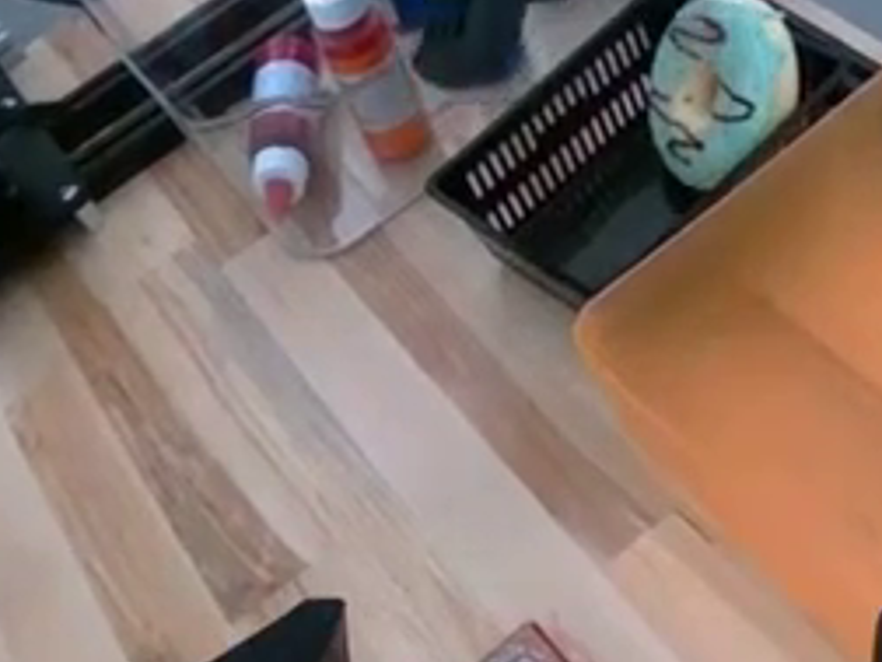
Let me know whether the donut @ (x=722, y=78) exceeds 2 in in width. Return a boolean.
true
